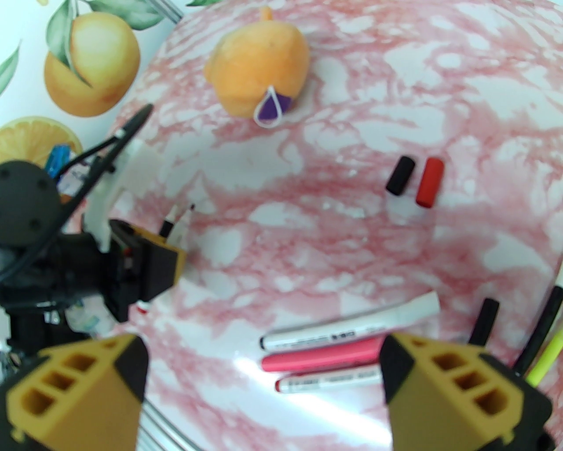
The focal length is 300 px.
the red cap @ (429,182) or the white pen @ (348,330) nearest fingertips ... The white pen
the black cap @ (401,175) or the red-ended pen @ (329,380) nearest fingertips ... The red-ended pen
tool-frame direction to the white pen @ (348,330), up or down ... Down
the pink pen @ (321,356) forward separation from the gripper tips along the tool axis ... 2.7 in
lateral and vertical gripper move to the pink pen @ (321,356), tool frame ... 1.6 in right and 3.9 in down
